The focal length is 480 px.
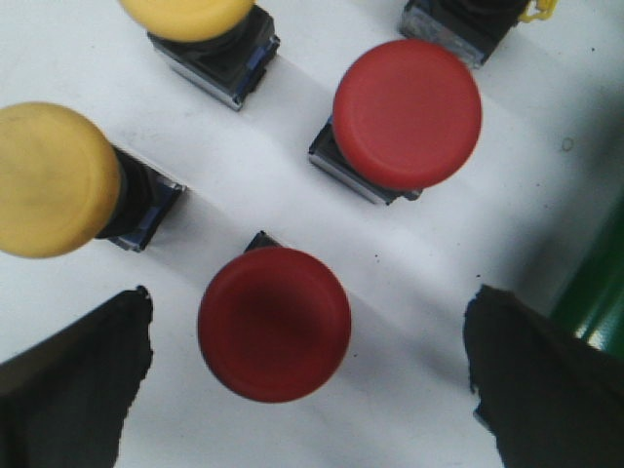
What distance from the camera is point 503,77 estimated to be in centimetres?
19.9

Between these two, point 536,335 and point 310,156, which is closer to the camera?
point 536,335

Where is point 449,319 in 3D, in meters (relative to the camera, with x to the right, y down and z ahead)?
(0.056, 0.043, 0.195)

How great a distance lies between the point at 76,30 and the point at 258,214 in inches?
4.00

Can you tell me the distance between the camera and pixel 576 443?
7.2 cm

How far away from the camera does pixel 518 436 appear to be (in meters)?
0.088

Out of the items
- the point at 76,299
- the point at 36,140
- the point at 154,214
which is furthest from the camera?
the point at 76,299

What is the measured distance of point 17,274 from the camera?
0.612 ft

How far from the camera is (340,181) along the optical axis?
192mm

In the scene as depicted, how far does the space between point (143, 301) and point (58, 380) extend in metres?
0.035

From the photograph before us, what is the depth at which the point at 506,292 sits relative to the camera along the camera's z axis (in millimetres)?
101

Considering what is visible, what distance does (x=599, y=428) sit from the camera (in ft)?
0.220

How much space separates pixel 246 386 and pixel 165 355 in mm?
85

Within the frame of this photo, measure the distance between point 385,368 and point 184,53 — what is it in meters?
0.139

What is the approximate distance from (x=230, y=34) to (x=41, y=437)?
111 millimetres

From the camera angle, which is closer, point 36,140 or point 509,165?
point 36,140

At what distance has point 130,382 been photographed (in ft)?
0.319

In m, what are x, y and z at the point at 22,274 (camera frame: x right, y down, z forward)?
(-0.112, 0.024, 0.187)

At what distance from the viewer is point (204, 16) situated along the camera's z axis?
0.118m

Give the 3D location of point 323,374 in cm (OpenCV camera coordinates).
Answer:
(0.3, 4.0, 11.8)

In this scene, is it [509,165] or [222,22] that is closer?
[222,22]

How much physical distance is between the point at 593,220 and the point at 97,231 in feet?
0.613

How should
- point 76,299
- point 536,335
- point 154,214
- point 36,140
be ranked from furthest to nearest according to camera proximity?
point 76,299, point 154,214, point 36,140, point 536,335
